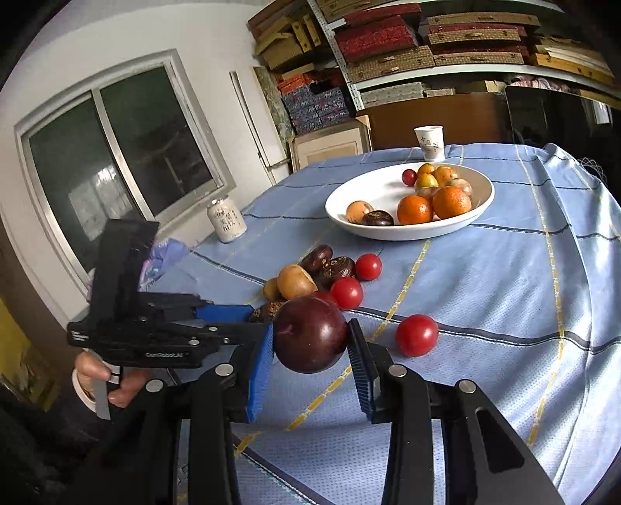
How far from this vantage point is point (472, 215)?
0.212 m

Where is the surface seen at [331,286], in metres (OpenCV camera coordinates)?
(0.020, 0.022, 0.247)

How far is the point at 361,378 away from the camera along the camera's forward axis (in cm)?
8.1

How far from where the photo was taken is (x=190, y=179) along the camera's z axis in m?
1.334

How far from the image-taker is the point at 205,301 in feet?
0.757

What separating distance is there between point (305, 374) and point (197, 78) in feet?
5.804

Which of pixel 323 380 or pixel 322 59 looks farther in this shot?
pixel 322 59

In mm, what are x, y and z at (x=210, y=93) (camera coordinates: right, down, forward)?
(-679, -1146, 1184)

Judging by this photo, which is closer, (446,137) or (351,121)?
(446,137)

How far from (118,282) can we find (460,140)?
57.04 inches

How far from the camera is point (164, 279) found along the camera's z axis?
454 millimetres

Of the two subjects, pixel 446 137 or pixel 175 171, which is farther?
pixel 175 171

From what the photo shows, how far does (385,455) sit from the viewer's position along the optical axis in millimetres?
98

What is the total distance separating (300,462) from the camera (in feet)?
0.338

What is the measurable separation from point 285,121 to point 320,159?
0.497 m

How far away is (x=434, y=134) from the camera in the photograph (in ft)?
1.446

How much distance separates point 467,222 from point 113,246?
328 millimetres
